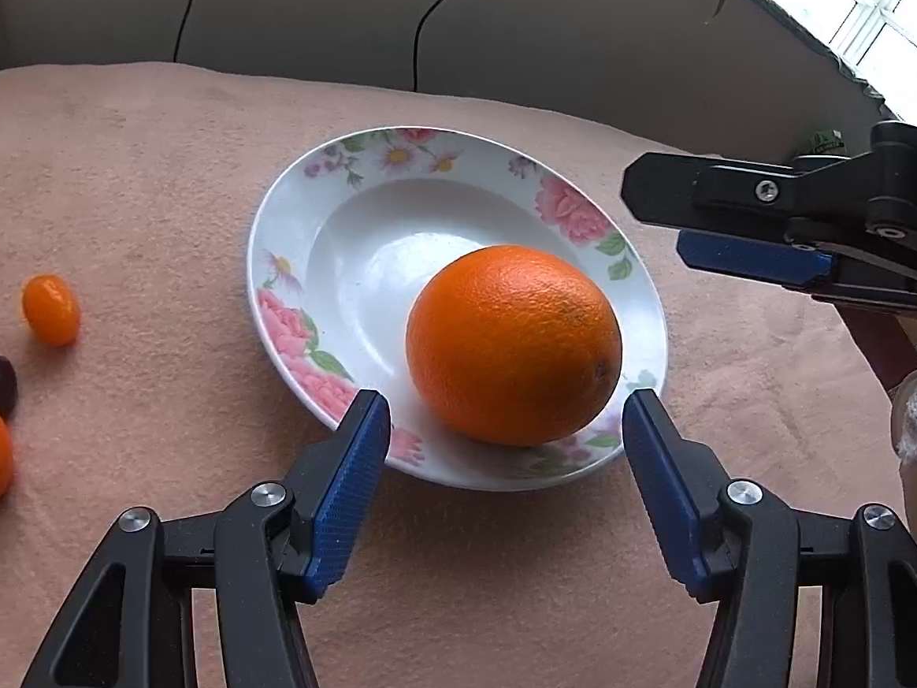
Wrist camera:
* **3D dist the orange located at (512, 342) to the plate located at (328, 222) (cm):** 11.1
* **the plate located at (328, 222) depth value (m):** 0.196
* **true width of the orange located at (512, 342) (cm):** 6.6
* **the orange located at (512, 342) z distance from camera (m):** 0.127
